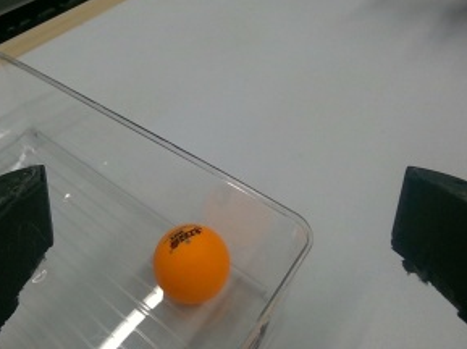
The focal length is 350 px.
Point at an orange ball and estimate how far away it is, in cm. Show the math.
Position in the image: (191, 262)
Edges: (191, 225), (191, 304)
Apparent size = 304 - 225 = 79 px
Physical size ≈ 3.9 cm
Distance = focal length · physical size / apparent size = 350 · 3.9 / 79 = 17.3 cm
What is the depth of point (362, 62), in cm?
35.1
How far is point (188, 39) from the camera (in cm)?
40.7
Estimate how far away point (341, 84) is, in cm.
32.9
